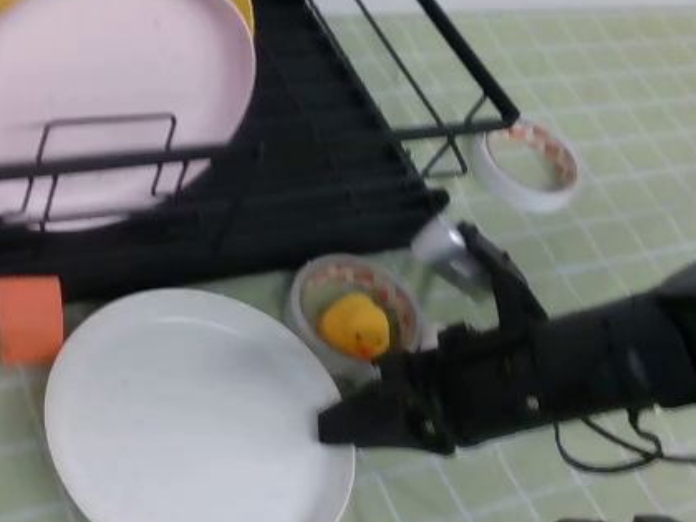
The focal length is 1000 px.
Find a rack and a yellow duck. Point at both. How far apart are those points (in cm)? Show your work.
Rack: at (315, 178), depth ~ 73.3 cm
Yellow duck: at (353, 325), depth ~ 66.9 cm
Gap across the image ~ 11.1 cm
Depth gap = 73.3 - 66.9 = 6.4 cm
Total distance = sqrt(gap across the image**2 + depth gap**2) = sqrt(11.1**2 + 6.4**2) = 12.8 cm
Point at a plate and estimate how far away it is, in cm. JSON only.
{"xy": [183, 396], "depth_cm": 63.0}
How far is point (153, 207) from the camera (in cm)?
64.1
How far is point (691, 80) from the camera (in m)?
1.05
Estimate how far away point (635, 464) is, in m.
0.71
